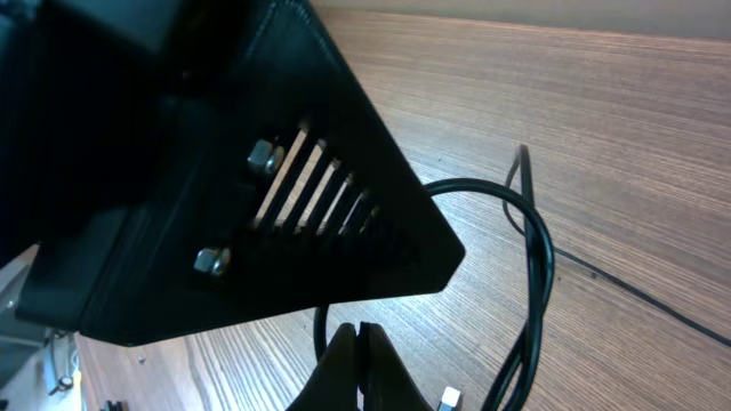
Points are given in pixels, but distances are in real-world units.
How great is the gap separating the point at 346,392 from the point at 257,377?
0.407 m

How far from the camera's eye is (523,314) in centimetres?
31.8

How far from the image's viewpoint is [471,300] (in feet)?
1.133

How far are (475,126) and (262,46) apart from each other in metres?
0.425

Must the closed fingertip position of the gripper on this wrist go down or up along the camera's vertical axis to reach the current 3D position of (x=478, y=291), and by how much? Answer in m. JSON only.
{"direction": "down", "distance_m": 0.046}

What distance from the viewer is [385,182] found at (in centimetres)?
7.9

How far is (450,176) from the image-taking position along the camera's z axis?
1.394 ft

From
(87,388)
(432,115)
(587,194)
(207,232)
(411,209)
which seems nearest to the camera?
(207,232)

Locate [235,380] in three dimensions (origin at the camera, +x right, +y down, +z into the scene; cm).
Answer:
(-14.6, 20.4, 42.7)

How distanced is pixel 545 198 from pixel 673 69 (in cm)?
18.1

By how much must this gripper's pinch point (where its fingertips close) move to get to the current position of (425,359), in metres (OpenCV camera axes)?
(0.059, 0.107, 0.244)

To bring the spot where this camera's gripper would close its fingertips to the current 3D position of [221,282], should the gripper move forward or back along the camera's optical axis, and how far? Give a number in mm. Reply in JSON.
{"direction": "back", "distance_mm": 28}

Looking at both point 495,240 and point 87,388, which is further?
point 87,388

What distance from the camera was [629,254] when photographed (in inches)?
11.89

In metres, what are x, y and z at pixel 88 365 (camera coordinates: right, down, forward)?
(-0.432, 0.255, 0.579)

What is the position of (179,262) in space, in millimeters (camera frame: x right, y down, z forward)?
(-30, 9, 60)

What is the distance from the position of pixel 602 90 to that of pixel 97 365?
0.781 meters

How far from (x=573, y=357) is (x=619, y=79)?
28.9cm

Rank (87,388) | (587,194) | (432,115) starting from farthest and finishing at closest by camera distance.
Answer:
(87,388) → (432,115) → (587,194)

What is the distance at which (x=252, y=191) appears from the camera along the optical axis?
6.2 cm

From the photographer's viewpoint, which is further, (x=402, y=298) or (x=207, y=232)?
(x=402, y=298)

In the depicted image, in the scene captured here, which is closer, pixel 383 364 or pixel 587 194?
pixel 383 364

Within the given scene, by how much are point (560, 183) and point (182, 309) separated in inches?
14.74

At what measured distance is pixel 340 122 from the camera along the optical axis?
66 millimetres

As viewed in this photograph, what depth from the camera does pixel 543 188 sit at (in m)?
0.366

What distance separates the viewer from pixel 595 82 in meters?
0.395

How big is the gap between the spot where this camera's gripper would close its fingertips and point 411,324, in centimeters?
28.3
